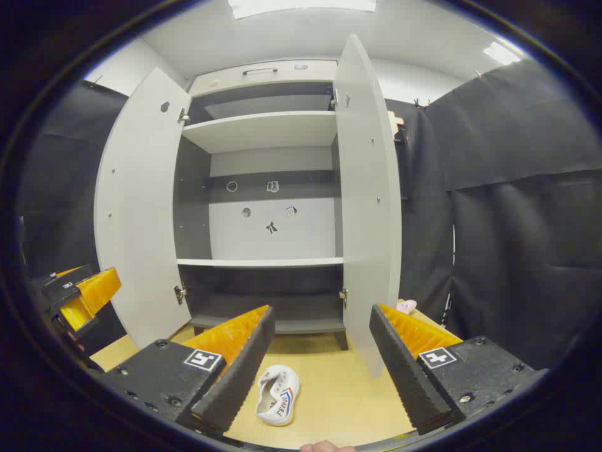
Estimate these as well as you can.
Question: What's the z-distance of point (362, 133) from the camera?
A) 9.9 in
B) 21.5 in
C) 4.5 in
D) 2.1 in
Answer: A)

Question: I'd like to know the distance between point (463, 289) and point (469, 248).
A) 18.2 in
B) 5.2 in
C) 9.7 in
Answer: C)

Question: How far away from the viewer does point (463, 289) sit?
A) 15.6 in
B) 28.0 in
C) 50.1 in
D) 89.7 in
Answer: B)

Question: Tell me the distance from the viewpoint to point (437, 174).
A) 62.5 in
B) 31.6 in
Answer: B)

